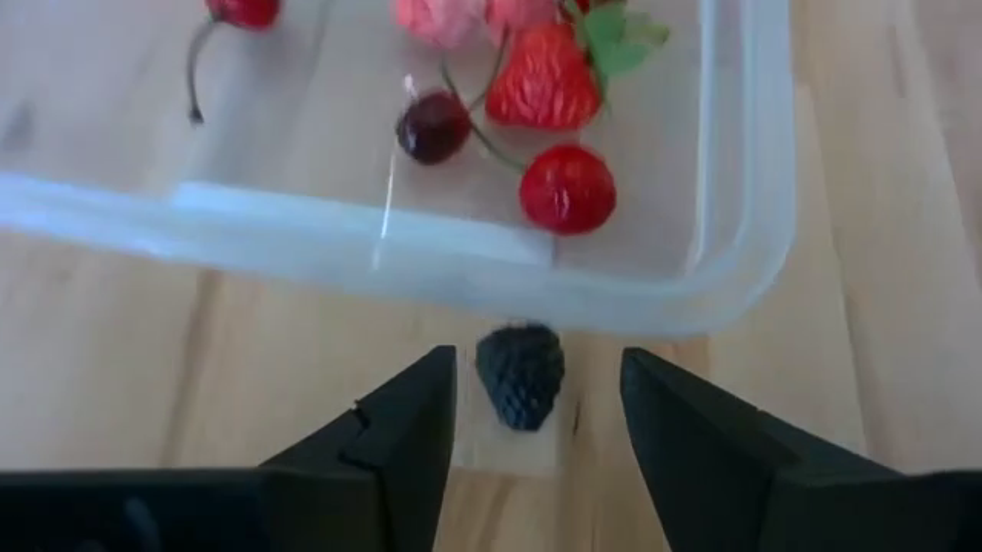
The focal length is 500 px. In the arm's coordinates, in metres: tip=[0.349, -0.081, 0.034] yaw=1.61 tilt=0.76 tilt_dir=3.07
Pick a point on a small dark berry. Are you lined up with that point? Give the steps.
Small dark berry: pixel (520, 373)
Where the gripper would land if lowered vertically: (531, 380)
Offset right in the picture: about -0.002 m
Offset up in the picture: about 0.002 m
Picture right, in the arm's axes = (cos(yaw), sin(yaw)) = (cos(1.61), sin(1.61)) = (-0.039, 0.999)
Picture up, in the arm's axes = (-sin(yaw), cos(yaw)) = (-0.999, -0.039)
Move = offset right * picture right + offset up * picture up = -0.002 * (-0.039, 0.999) + 0.002 * (-0.999, -0.039) = (-0.002, -0.002) m
Goal = tip + move = (0.349, -0.081) + (-0.002, -0.002) = (0.347, -0.083) m
Length of the move = sqrt((-0.002)^2 + (-0.002)^2) = 0.003 m
Lined up (within 0.02 m)? 0.003 < 0.02, so yes
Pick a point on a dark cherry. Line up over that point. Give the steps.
Dark cherry: pixel (433, 126)
Where the gripper would land if lowered vertically: (531, 380)
Offset right in the picture: about -0.027 m
Offset up in the picture: about 0.073 m
Picture right, in the arm's axes = (cos(yaw), sin(yaw)) = (cos(1.61), sin(1.61)) = (-0.039, 0.999)
Picture up, in the arm's axes = (-sin(yaw), cos(yaw)) = (-0.999, -0.039)
Move = offset right * picture right + offset up * picture up = -0.027 * (-0.039, 0.999) + 0.073 * (-0.999, -0.039) = (-0.072, -0.030) m
Goal = tip + move = (0.349, -0.081) + (-0.072, -0.030) = (0.277, -0.111) m
Length of the move = sqrt((-0.072)^2 + (-0.030)^2) = 0.078 m
Already lined up (within 0.02 m)? 0.078 >= 0.02, so no
